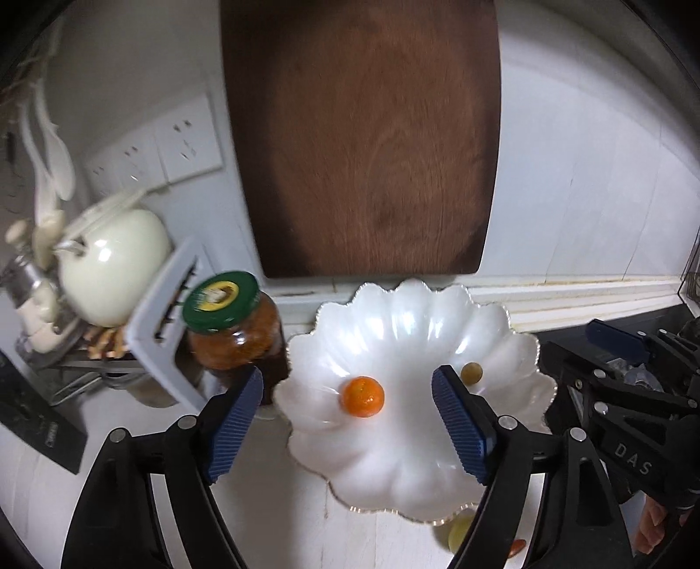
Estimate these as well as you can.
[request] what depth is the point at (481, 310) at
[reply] 31.2 centimeters
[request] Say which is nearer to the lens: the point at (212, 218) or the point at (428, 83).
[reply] The point at (428, 83)
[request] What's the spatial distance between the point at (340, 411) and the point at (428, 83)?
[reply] 34.0 centimeters
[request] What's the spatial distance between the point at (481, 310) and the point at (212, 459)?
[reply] 32.8 centimeters
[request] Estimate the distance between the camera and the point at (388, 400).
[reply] 28.6 centimeters
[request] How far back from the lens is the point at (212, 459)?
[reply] 6.2 centimeters
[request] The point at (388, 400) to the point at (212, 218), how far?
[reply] 30.9 centimeters
